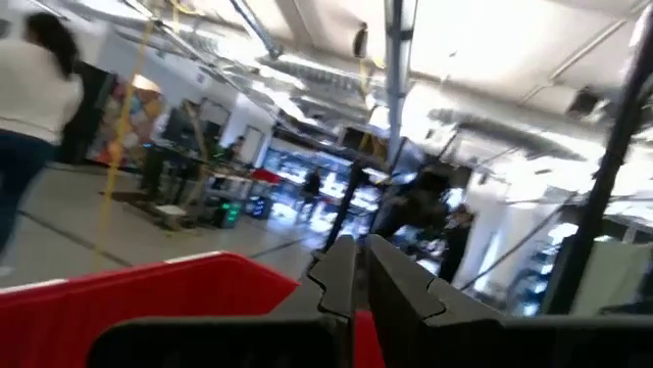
Verify: pixel (395, 263) has smaller depth from the camera than pixel (633, 270).
Answer:
yep
Tell me the distance from the viewpoint to pixel (616, 289).
Answer:
about 3.47 metres
how much behind pixel (399, 282) is pixel (173, 216)
Answer:
about 4.31 metres
Compute the depth of pixel (327, 121) in camera coordinates.
Answer:
about 5.92 metres
What distance is there between pixel (616, 289) and pixel (327, 121)?
Answer:
about 4.55 metres
Quick one: depth of pixel (108, 301)?
Answer:
about 0.42 metres
What's the as-the-crow-flies distance from pixel (399, 282) to pixel (173, 216)?
Answer:
about 4.80 metres
what's the real distance pixel (633, 270) to pixel (395, 263)
Answer:
about 4.65 metres
